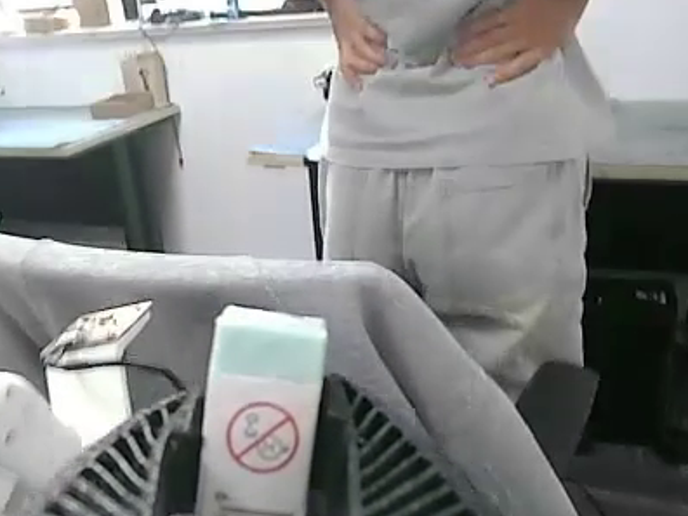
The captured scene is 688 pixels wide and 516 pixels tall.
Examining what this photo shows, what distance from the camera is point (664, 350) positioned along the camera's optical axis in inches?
67.26

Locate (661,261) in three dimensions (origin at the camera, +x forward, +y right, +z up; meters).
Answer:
(1.746, 0.695, -0.008)

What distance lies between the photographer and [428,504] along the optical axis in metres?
0.10

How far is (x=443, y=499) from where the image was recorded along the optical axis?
0.10 metres

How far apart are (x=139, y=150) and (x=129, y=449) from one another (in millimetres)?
2627

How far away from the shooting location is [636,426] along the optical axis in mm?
1794

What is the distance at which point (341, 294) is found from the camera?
2.135ft

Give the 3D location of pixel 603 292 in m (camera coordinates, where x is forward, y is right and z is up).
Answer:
(1.718, 0.562, -0.076)

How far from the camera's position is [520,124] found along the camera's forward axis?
0.89 metres

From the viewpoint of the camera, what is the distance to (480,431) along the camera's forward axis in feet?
2.12

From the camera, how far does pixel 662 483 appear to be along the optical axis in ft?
5.56

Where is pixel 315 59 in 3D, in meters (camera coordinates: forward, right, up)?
(2.225, -0.082, 0.561)

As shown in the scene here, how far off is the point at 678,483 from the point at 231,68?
1629 mm

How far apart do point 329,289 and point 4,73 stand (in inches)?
98.64

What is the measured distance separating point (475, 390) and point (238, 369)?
540mm

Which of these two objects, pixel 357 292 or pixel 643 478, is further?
pixel 643 478

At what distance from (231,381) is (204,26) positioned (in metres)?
2.38

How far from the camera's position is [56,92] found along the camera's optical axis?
2.68 metres

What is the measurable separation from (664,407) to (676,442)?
0.11 metres
